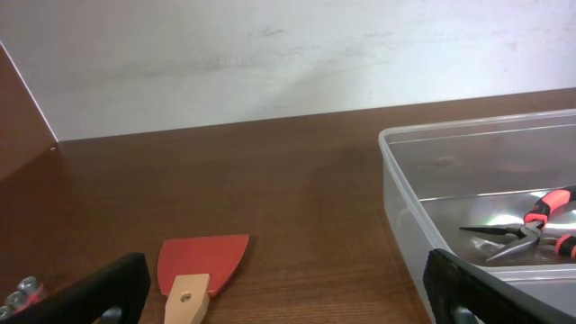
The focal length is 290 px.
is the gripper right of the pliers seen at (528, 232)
no
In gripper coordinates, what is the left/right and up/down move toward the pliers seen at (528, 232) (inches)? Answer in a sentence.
The sideways and vertical offset from the gripper's axis to the pliers seen at (528, 232) is 9.2 inches to the right and 4.4 inches down.
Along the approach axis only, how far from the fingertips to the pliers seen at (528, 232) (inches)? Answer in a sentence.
Ignoring sideways offset, the pliers seen at (528, 232) is ahead of the fingertips along the tool axis by 6.0 inches.
